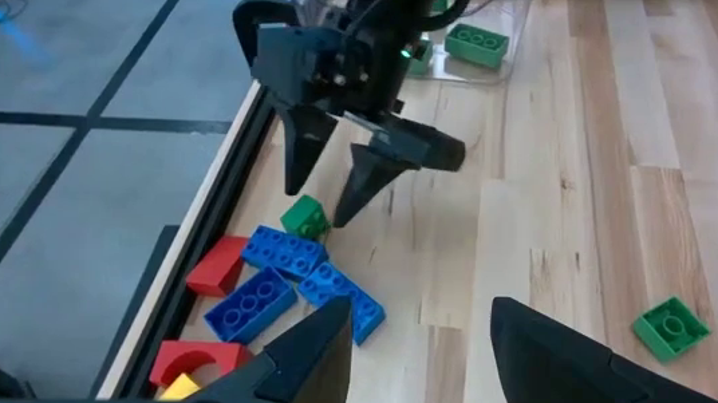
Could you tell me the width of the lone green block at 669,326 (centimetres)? 3.9
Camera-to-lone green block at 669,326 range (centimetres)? 29.9
